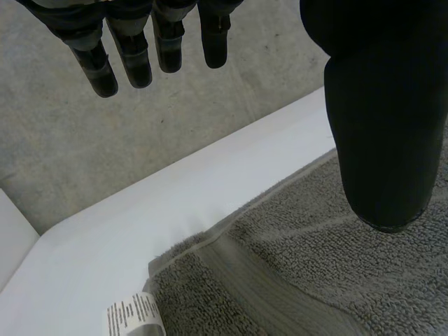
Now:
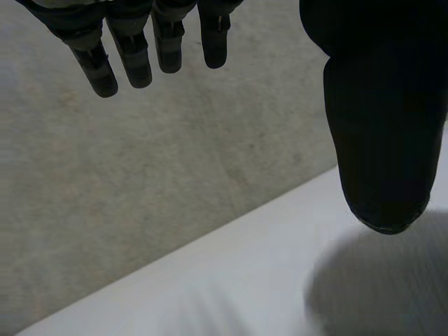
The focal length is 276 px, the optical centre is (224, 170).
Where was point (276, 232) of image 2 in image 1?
[293, 128]
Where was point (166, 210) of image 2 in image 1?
[182, 113]
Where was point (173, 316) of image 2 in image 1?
[199, 196]
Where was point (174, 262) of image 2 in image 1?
[193, 161]
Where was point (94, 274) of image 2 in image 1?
[117, 174]
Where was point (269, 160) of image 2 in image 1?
[285, 63]
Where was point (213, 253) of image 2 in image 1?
[230, 150]
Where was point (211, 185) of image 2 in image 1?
[225, 88]
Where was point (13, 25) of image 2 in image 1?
out of view
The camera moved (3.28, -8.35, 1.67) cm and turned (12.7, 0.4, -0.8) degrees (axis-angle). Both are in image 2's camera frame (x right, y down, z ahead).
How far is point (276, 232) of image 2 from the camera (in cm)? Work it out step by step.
Same point in image 1: (293, 128)
Lens distortion: small
Corrected for the turn = (293, 128) rotated by (-12.7, -0.4, 0.8) degrees = (291, 190)
Disparity in y = 190 - 232 = -42 px
Pixels from centre = 190 - 170 = 20 px
Depth = (focal length · move down - pixels from centre · move ahead) / disparity = (276 · (-8.35) - 20 · 1.67) / (-42) = (-2304.6 - 33.4) / (-42) = -2338 / (-42) = 55.7 cm
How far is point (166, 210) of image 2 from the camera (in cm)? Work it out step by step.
Same point in image 1: (182, 113)
Lens distortion: small
Corrected for the turn = (182, 113) rotated by (-12.7, -0.4, 0.8) degrees = (181, 174)
Disparity in y = 174 - 210 = -36 px
Pixels from centre = 174 - 170 = 4 px
Depth = (focal length · move down - pixels from centre · move ahead) / disparity = (276 · (-8.35) - 4 · 1.67) / (-36) = (-2304.6 - 6.68) / (-36) = -2311.28 / (-36) = 64.2 cm
